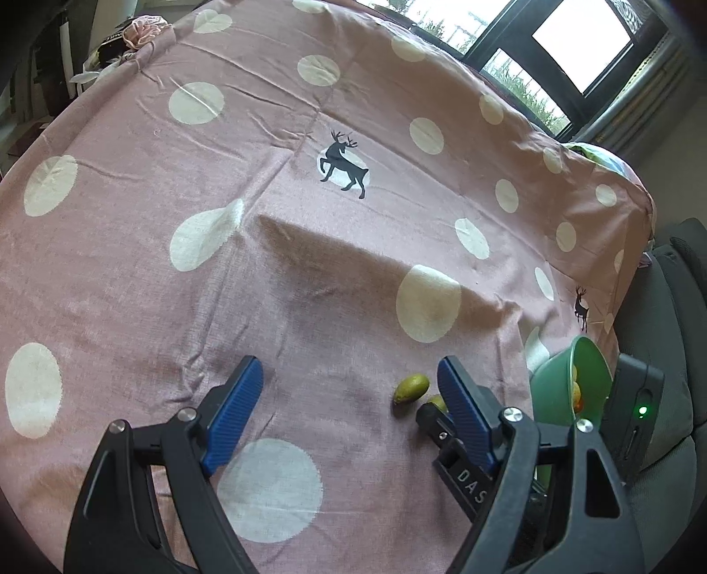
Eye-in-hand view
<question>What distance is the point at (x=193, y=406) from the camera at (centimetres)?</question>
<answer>10.8</answer>
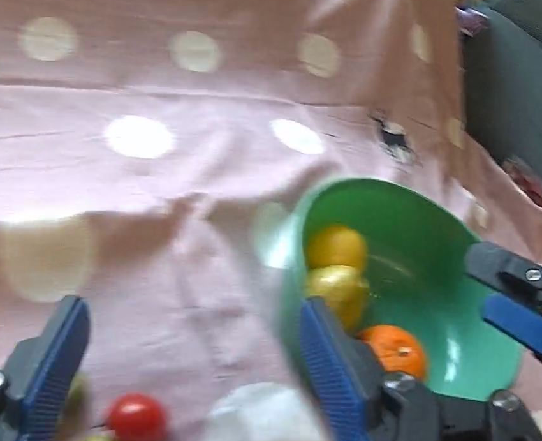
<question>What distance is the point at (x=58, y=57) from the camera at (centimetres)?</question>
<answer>37.9</answer>
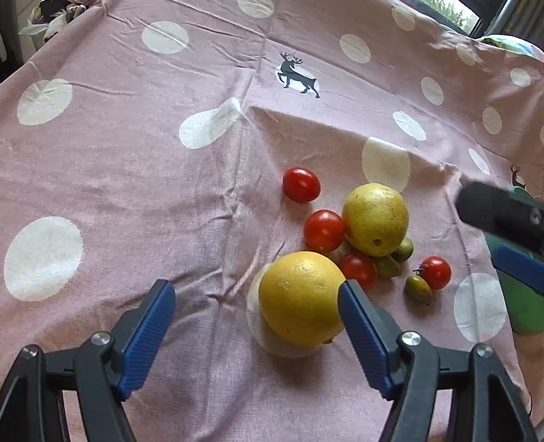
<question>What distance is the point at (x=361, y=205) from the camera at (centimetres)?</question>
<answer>19.1</answer>
